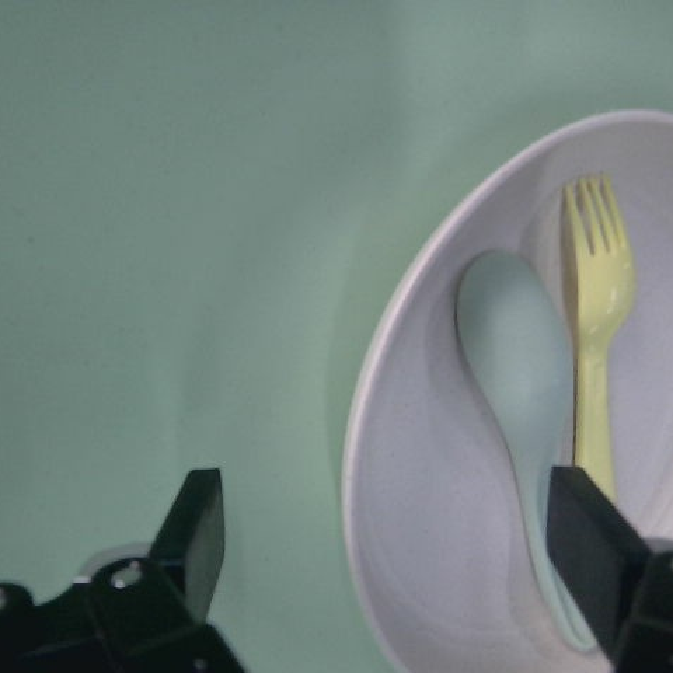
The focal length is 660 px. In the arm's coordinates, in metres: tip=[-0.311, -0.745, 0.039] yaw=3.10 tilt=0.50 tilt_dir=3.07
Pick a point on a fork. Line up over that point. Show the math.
Fork: at (599, 276)
Spot straight below the gripper: (351, 467)
Error right in the image ≈ 0.087 m
Error up in the image ≈ 0.045 m
Image right, in the arm's axes = (cos(yaw), sin(yaw)) = (cos(3.10), sin(3.10)) = (-0.999, 0.042)
Image up, in the arm's axes = (-sin(yaw), cos(yaw)) = (-0.042, -0.999)
Move = error right · image right + error up · image up = 0.087 · (-0.999, 0.042) + 0.045 · (-0.042, -0.999) = (-0.089, -0.041) m
New position = tip + move = (-0.311, -0.745) + (-0.089, -0.041) = (-0.400, -0.786) m
Length of the move = √((-0.089)² + (-0.041)²) = 0.098 m
Lined up before moving (within 0.02 m)? 0.098 ≥ 0.02, so no
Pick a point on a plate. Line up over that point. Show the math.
Plate: at (431, 515)
Spot straight below the gripper: (351, 467)
Error right in the image ≈ 0.037 m
Error up in the image ≈ -0.030 m
Image right, in the arm's axes = (cos(yaw), sin(yaw)) = (cos(3.10), sin(3.10)) = (-0.999, 0.042)
Image up, in the arm's axes = (-sin(yaw), cos(yaw)) = (-0.042, -0.999)
Move = error right · image right + error up · image up = 0.037 · (-0.999, 0.042) + (-0.030) · (-0.042, -0.999) = (-0.036, 0.032) m
New position = tip + move = (-0.311, -0.745) + (-0.036, 0.032) = (-0.347, -0.713) m
Length of the move = √((-0.036)² + 0.032²) = 0.048 m
Lined up before moving (within 0.02 m)? 0.048 ≥ 0.02, so no
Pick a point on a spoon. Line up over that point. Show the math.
Spoon: at (512, 330)
Spot straight below the gripper: (351, 467)
Error right in the image ≈ 0.053 m
Error up in the image ≈ 0.032 m
Image right, in the arm's axes = (cos(yaw), sin(yaw)) = (cos(3.10), sin(3.10)) = (-0.999, 0.042)
Image up, in the arm's axes = (-sin(yaw), cos(yaw)) = (-0.042, -0.999)
Move = error right · image right + error up · image up = 0.053 · (-0.999, 0.042) + 0.032 · (-0.042, -0.999) = (-0.054, -0.030) m
New position = tip + move = (-0.311, -0.745) + (-0.054, -0.030) = (-0.365, -0.775) m
Length of the move = √((-0.054)² + (-0.030)²) = 0.062 m
Lined up before moving (within 0.02 m)? 0.062 ≥ 0.02, so no
